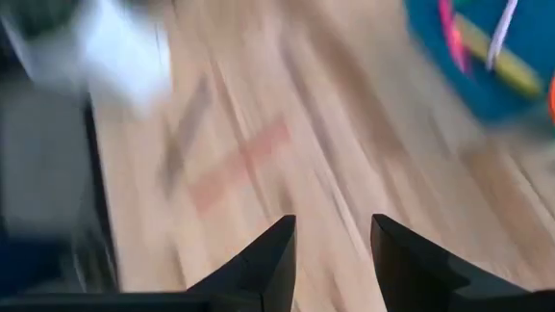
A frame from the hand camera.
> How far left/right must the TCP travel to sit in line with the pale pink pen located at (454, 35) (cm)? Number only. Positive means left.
-16.2
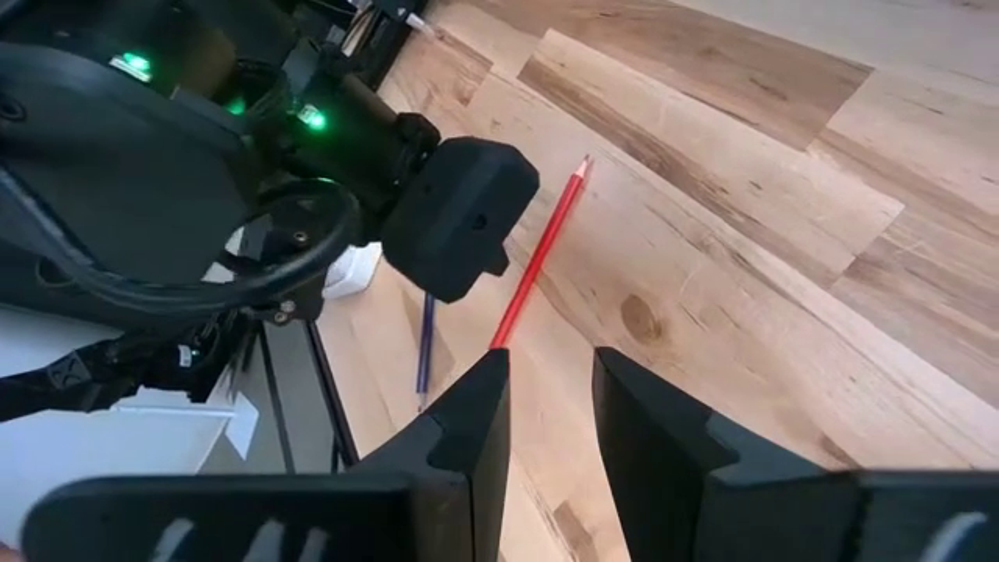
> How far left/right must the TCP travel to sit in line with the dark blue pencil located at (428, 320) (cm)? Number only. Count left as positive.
7.4
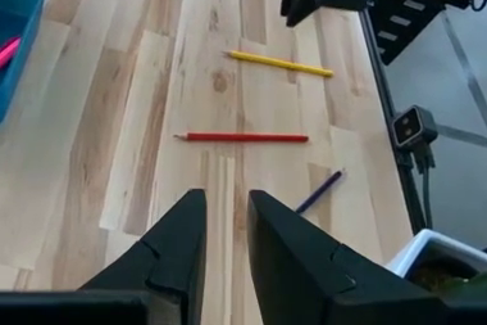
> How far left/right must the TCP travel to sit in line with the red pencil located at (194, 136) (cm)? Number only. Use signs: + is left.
1.2
